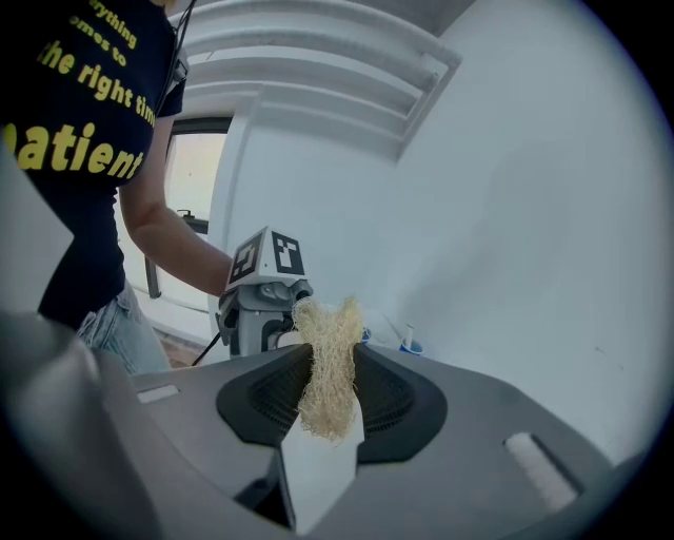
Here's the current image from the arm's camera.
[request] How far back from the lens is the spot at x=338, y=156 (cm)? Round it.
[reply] 84
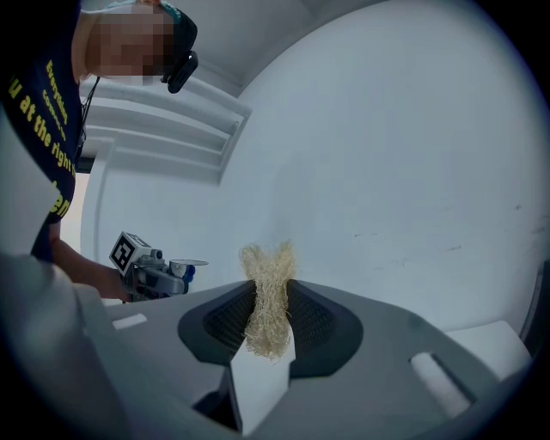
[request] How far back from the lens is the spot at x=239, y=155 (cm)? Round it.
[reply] 89
